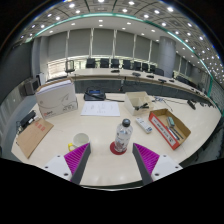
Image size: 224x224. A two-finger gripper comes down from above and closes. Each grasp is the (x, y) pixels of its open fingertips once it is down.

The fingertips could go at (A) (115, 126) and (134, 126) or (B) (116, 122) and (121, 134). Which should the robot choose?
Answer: A

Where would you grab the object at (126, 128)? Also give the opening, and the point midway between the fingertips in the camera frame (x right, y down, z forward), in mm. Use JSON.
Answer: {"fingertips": [[116, 126], [134, 128]], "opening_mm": 69, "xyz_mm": [49, 60, 322]}

